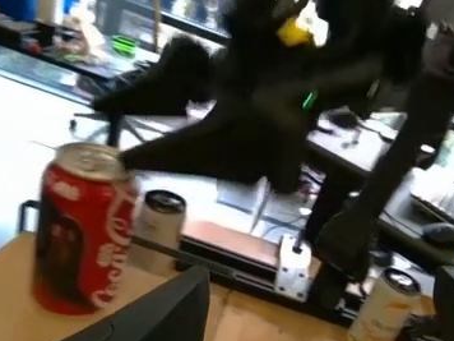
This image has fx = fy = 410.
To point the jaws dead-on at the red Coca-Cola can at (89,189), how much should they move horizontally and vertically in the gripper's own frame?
13.2cm left and 2.1cm down
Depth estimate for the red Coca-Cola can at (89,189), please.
around 26.0cm
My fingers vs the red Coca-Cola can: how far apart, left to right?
13.2cm left
